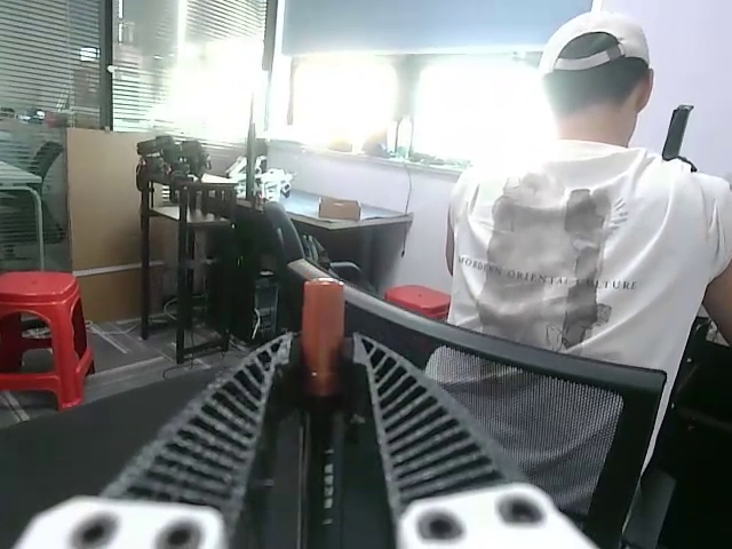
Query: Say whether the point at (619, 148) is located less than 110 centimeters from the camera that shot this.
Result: yes
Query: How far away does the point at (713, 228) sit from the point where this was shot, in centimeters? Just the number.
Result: 65.1
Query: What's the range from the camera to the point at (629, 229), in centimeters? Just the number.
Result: 65.8
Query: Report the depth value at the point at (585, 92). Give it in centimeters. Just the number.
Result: 72.5
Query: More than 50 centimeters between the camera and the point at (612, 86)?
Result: yes
